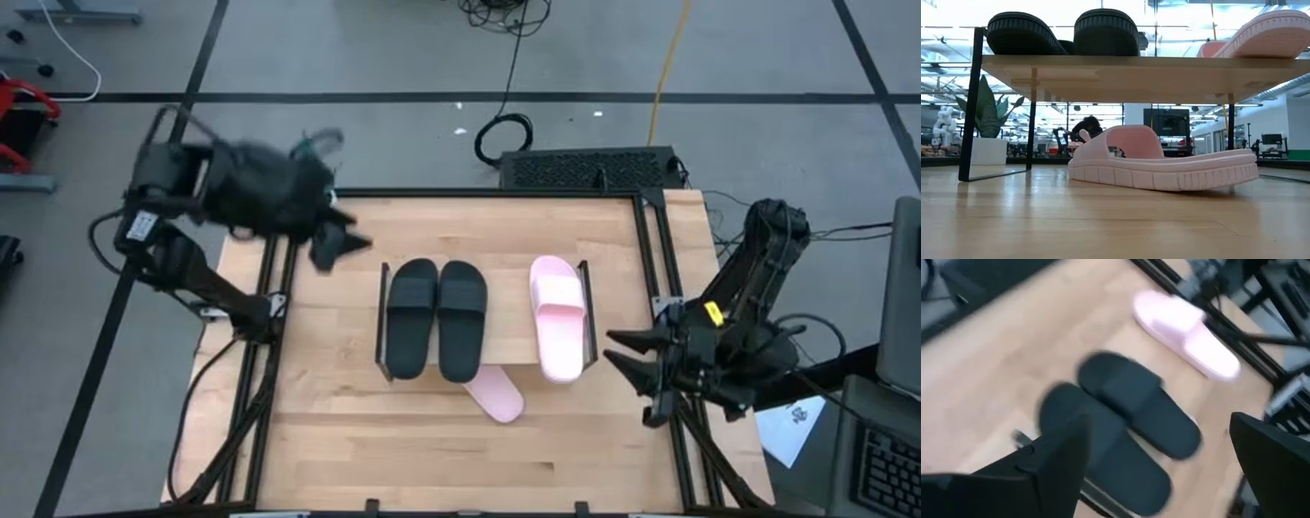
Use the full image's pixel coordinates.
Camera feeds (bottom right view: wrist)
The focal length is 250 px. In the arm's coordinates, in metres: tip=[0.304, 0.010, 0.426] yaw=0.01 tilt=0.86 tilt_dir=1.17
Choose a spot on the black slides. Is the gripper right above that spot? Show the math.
Black slides: pixel (1121, 426)
Where the gripper would land: (1054, 476)
Offset right in the image: about 0.064 m
Offset up in the image: about 0.059 m
Image right, in the arm's axes = (cos(yaw), sin(yaw)) = (cos(0.01), sin(0.01)) = (1.000, 0.010)
Image up, in the arm's axes = (-sin(yaw), cos(yaw)) = (-0.010, 1.000)
Move = offset right * image right + offset up * image up = 0.064 * (1.000, 0.010) + 0.059 * (-0.010, 1.000) = (0.063, 0.060) m
New position = tip + move = (0.304, 0.010) + (0.063, 0.060) = (0.367, 0.070) m
Length of the move = sqrt(0.063^2 + 0.060^2) = 0.087 m
Lined up (within 0.02 m)? 0.087 >= 0.02, so no
